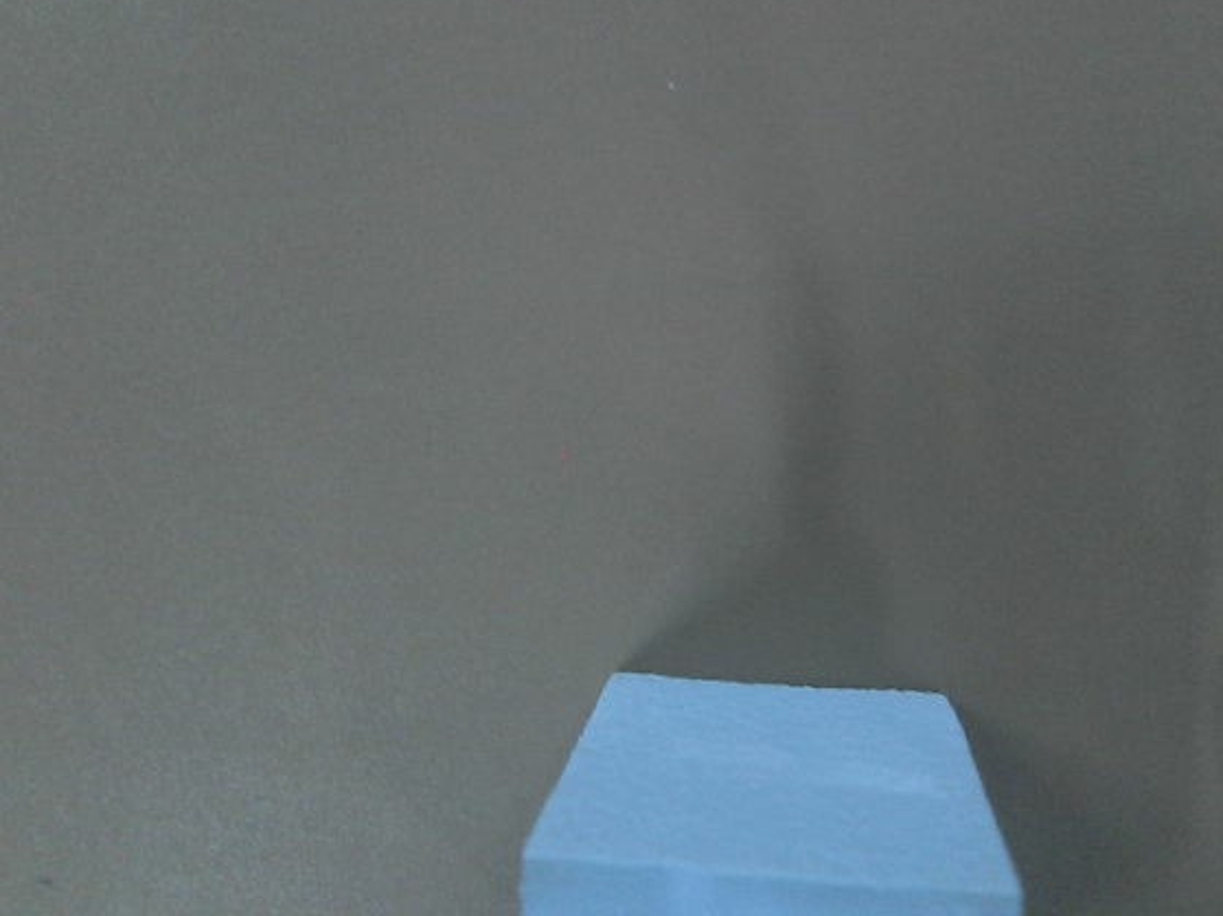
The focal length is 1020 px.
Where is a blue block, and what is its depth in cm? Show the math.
Pixel: (709, 796)
Edges: (553, 794), (983, 794)
Size in pixels = 983 - 553 = 430 px
Real size ≈ 6.0 cm
Distance from the camera = focal length × real size / size in pixels = 1020 × 6.0 / 430 = 14.2 cm
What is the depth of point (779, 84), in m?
0.172
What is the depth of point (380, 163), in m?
0.180
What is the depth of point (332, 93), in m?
0.180
